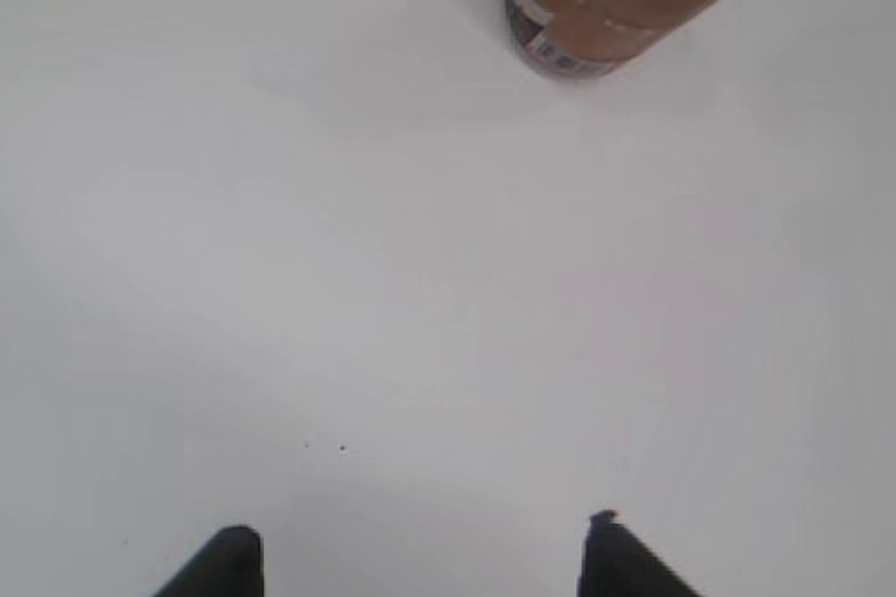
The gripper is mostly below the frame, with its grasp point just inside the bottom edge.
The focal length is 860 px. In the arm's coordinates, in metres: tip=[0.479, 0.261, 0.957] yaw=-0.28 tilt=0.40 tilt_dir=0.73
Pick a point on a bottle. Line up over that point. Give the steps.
Bottle: pixel (578, 21)
Where the gripper would land: (299, 436)
Gap right in the picture ≈ 0.081 m
Gap up in the picture ≈ 0.134 m
Picture right, in the arm's axes = (cos(yaw), sin(yaw)) = (cos(-0.28), sin(-0.28)) = (0.961, -0.276)
Picture up, in the arm's axes = (-sin(yaw), cos(yaw)) = (0.276, 0.961)
Move = gap right × picture right + gap up × picture up = 0.081 × (0.961, -0.276) + 0.134 × (0.276, 0.961) = (0.115, 0.106) m
Target = tip + move = (0.479, 0.261) + (0.115, 0.106) = (0.594, 0.367) m
Length of the move = √(0.115² + 0.106²) = 0.156 m
Lined up before moving (within 0.02 m)? 0.156 ≥ 0.02, so no
